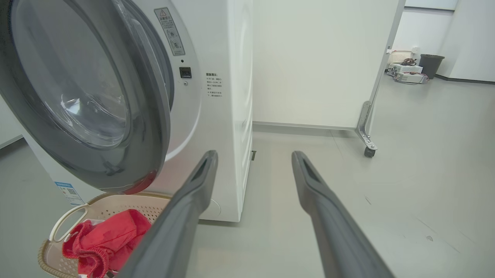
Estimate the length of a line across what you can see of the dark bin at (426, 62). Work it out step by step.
True size ≈ 22.1 cm
Endpoints: (420, 59), (437, 68)
Apparent size = √((437 - 420)² + (68 - 59)²) = 19 px
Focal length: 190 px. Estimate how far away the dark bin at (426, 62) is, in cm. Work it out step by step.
Distance from the camera = focal length · true size / apparent size = 190 · 22.1 / 19 = 221.0 cm
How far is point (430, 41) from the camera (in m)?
2.26
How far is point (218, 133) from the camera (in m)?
0.38
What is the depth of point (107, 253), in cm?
31.7
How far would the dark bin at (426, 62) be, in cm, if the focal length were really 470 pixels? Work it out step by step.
Distance from the camera = focal length · true size / apparent size = 470 · 22.1 / 19 = 546.7 cm
